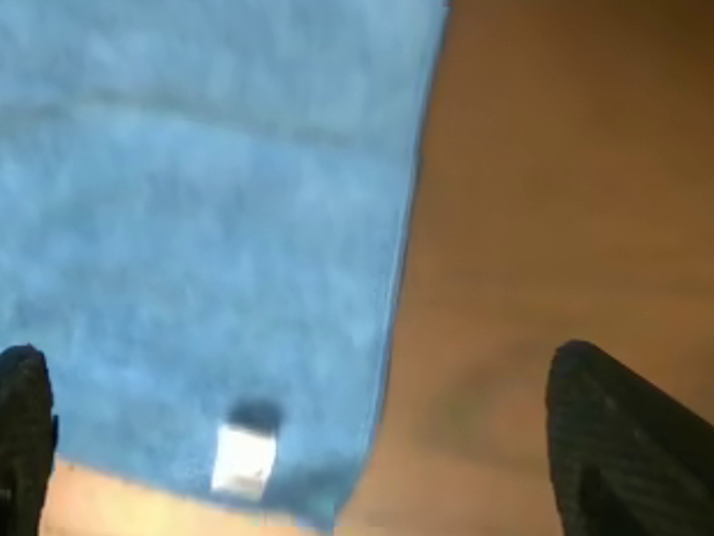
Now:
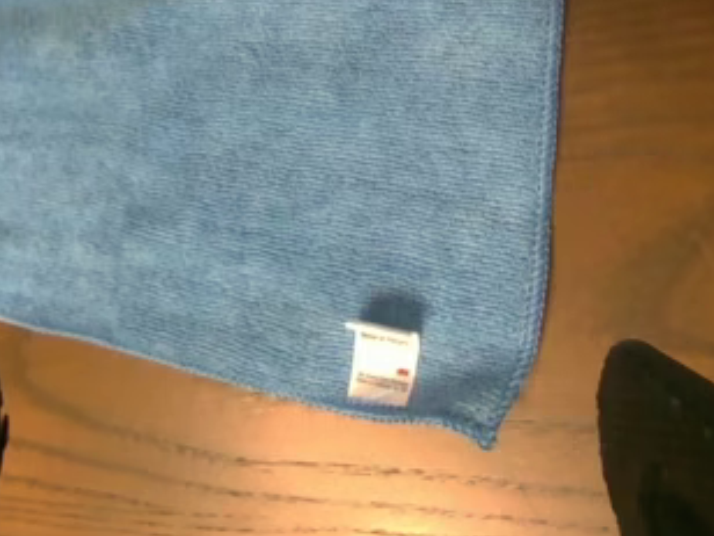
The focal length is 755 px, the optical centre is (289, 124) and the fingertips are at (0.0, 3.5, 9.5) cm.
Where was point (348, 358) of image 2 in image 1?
[213, 457]
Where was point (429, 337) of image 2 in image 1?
[285, 442]
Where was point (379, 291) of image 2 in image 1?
[245, 400]
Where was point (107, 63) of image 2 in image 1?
[11, 170]
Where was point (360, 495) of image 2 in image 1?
out of view
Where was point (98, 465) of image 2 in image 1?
out of view
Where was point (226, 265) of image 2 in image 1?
[110, 368]
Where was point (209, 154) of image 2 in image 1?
[103, 266]
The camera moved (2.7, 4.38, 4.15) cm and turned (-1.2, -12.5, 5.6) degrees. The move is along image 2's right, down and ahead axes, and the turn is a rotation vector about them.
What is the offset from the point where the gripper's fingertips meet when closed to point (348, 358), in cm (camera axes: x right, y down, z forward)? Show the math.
Match in image 1: (213, 457)
Lens distortion: small
Without the rotation = (213, 457) rotated by (1.2, 12.5, -5.6) degrees = (410, 438)
Disparity in y = 438 - 358 = 80 px
Pixels from centre = 438 - 124 = 314 px
Depth = (focal length · move down - pixels from centre · move ahead) / disparity = (755 · 4.38 - 314 · 4.15) / 80 = (3306.9 - 1303.1) / 80 = 2003.8 / 80 = 25.0 cm
Right of the camera = (x - centre x) · depth / focal length = (348 - 289) · 25.0 / 755 = 2.0 cm
Down from the camera = (y - centre y) · depth / focal length = (358 - 124) · 25.0 / 755 = 7.7 cm
From the fingertips = (right, down, depth) - fingertips = (2.0, 7.7, 25.0) - (0.0, 3.5, 9.5) = (2.0, 4.2, 15.5) cm
Between the fingers? no
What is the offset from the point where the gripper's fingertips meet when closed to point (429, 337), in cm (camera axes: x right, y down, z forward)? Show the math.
Match in image 1: (285, 442)
Lens distortion: small
Without the rotation = (285, 442) rotated by (1.2, 12.5, -5.6) degrees = (483, 423)
Disparity in y = 423 - 337 = 86 px
Pixels from centre = 423 - 124 = 299 px
Depth = (focal length · move down - pixels from centre · move ahead) / disparity = (755 · 4.38 - 299 · 4.15) / 86 = (3306.9 - 1240.85) / 86 = 2066.05 / 86 = 24.0 cm
Right of the camera = (x - centre x) · depth / focal length = (429 - 289) · 24.0 / 755 = 4.5 cm
Down from the camera = (y - centre y) · depth / focal length = (337 - 124) · 24.0 / 755 = 6.8 cm
From the fingertips = (right, down, depth) - fingertips = (4.5, 6.8, 24.0) - (0.0, 3.5, 9.5) = (4.5, 3.3, 14.5) cm
Between the fingers? no
